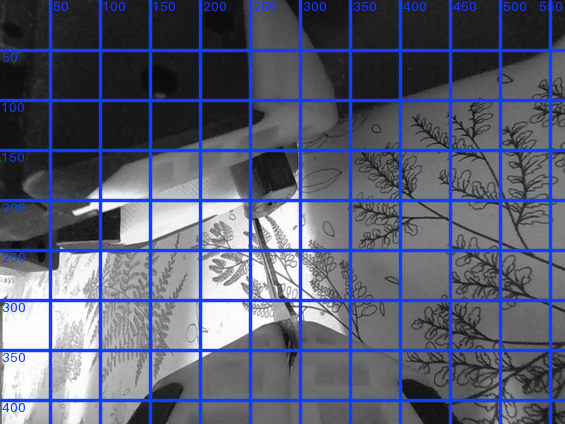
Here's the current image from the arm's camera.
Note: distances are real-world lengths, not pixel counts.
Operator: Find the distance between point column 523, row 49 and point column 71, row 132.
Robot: Around 10.3 centimetres
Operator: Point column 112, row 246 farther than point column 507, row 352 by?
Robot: Around 3.0 centimetres
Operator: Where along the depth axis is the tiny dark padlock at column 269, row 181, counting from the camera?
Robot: Around 8.6 centimetres
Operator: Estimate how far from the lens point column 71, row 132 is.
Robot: Around 5.0 centimetres
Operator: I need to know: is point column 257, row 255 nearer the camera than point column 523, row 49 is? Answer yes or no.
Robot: No
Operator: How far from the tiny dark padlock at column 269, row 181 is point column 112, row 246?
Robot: Around 5.2 centimetres
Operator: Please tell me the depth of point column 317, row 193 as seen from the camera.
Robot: Around 12.5 centimetres
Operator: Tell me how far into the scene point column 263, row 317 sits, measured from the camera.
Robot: Around 12.4 centimetres
